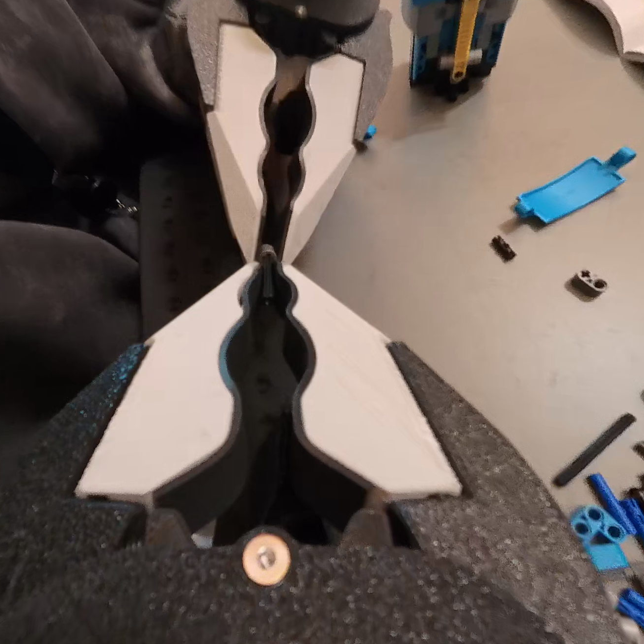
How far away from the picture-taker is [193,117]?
0.29 meters

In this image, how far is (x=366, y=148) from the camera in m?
0.29

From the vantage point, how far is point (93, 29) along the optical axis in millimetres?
259

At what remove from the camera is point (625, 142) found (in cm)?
26.5

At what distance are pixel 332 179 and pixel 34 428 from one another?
18.3 cm

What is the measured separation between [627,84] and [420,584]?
0.35 metres

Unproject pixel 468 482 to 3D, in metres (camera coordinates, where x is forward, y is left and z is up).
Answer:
(0.070, -0.023, -0.026)

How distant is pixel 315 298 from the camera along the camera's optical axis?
0.11 meters

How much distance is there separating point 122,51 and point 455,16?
228 millimetres

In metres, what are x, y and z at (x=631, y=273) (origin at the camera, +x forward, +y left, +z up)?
(0.233, -0.160, 0.027)

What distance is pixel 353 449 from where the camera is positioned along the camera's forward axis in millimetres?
72

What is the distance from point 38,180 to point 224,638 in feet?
0.85

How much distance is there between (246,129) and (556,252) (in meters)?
0.19

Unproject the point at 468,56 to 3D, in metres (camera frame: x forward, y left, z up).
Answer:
(0.260, -0.090, 0.170)

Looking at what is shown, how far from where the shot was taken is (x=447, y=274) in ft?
0.81

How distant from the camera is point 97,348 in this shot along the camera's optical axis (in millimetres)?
213

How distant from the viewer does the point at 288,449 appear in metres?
0.20
